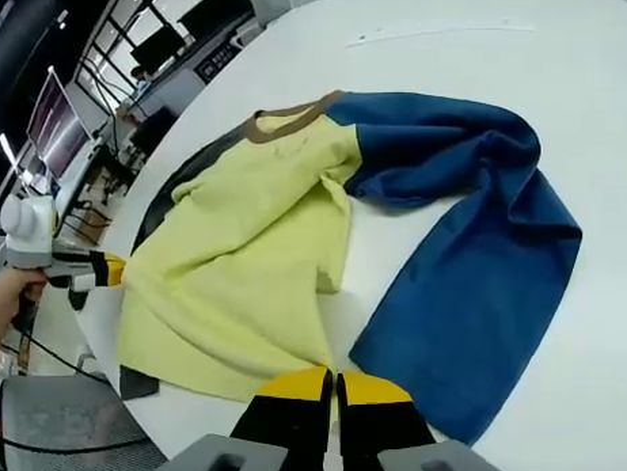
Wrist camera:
| range to the spot at pixel x=314, y=16 (centimetres) | 61.9 |
| measured depth of the spot at pixel x=143, y=135 (centimetres) | 216.2 |
| farther one between the spot at pixel x=175, y=48 and the spot at pixel x=434, y=405 | spot at pixel x=175, y=48 |
| farther object (the spot at pixel x=443, y=99 | the spot at pixel x=445, y=273) | spot at pixel x=443, y=99 |
| the spot at pixel x=498, y=278 depth estimate (centimetres) | 13.0 |
| 3D dist the spot at pixel x=314, y=16 to the spot at pixel x=434, y=405 (centimetres) | 85.5 |
